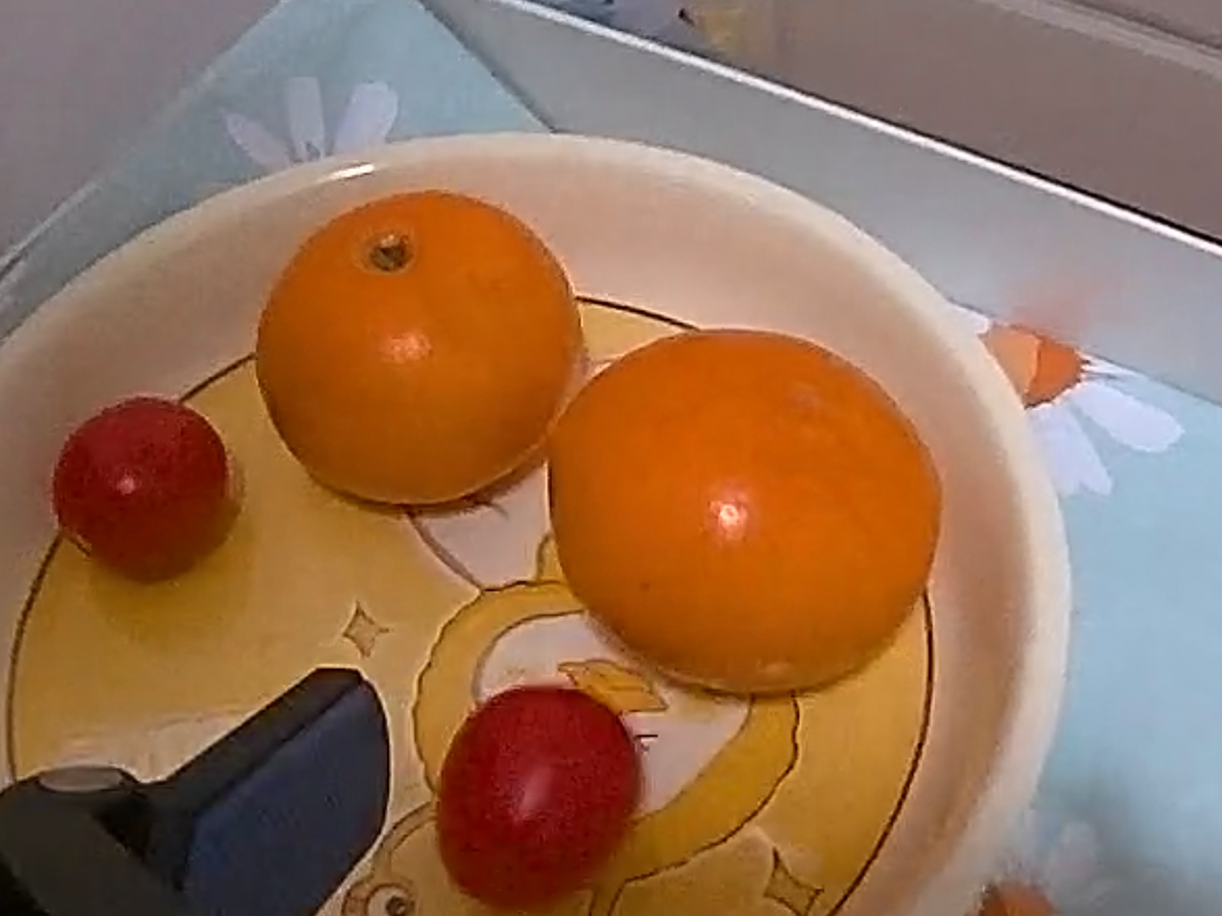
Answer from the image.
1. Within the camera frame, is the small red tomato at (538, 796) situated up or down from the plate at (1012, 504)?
down
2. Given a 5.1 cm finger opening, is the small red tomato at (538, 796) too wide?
no
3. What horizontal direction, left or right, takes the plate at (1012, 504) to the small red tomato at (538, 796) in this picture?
left
